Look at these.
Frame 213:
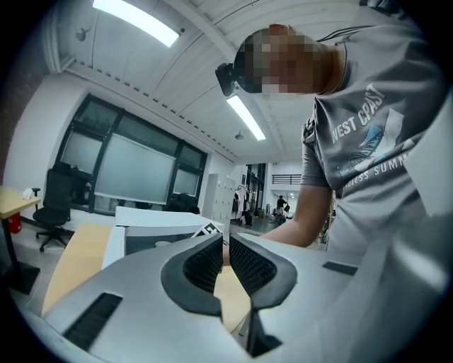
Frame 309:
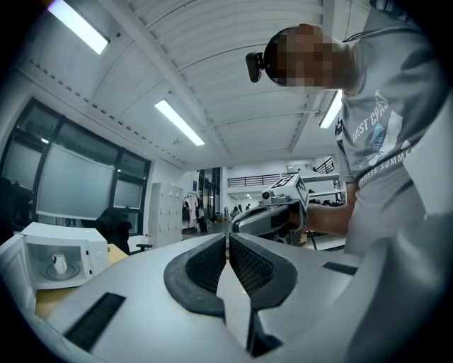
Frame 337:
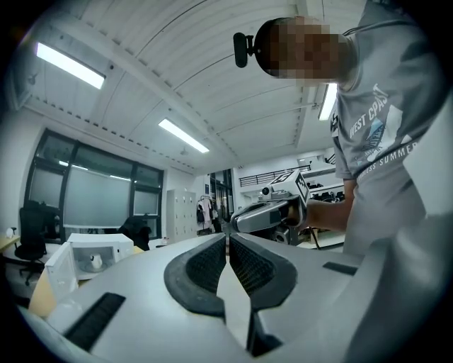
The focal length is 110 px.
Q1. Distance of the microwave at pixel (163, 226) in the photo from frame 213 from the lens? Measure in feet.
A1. Approx. 1.1 feet

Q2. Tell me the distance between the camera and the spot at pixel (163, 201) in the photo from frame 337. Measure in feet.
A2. Approx. 10.1 feet

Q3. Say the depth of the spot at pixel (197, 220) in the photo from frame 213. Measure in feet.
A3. Approx. 1.8 feet

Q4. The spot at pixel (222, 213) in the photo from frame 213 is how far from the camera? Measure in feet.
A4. Approx. 10.4 feet

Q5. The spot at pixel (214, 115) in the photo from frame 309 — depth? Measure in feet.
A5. Approx. 6.2 feet

